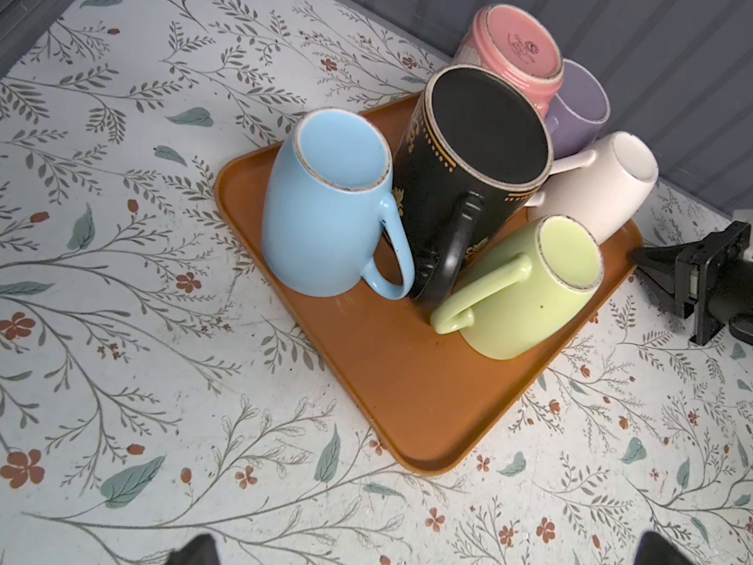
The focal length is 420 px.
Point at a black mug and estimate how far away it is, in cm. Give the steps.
Position in the image: (473, 162)
Edge pixels: (405, 132), (499, 229)
Apparent size = sqrt((499 - 405)^2 + (229 - 132)^2) = 135 px
Real size ≈ 9.1 cm
Depth = focal length * real size / apparent size = 420 * 9.1 / 135 = 28.3 cm
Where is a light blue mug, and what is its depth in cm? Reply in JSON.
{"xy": [331, 207], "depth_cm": 24.3}
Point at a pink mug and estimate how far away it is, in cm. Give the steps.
Position in the image: (507, 44)
Edge pixels: (471, 26), (562, 80)
Apparent size = sqrt((562 - 471)^2 + (80 - 26)^2) = 106 px
Real size ≈ 8.4 cm
Depth = focal length * real size / apparent size = 420 * 8.4 / 106 = 33.3 cm
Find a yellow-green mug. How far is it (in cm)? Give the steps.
Position in the image: (532, 279)
Edge pixels: (464, 337), (590, 234)
Apparent size = sqrt((590 - 464)^2 + (337 - 234)^2) = 163 px
Real size ≈ 12.0 cm
Depth = focal length * real size / apparent size = 420 * 12.0 / 163 = 30.9 cm
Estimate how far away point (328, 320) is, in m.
0.317
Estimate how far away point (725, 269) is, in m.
0.383
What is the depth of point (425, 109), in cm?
27.3
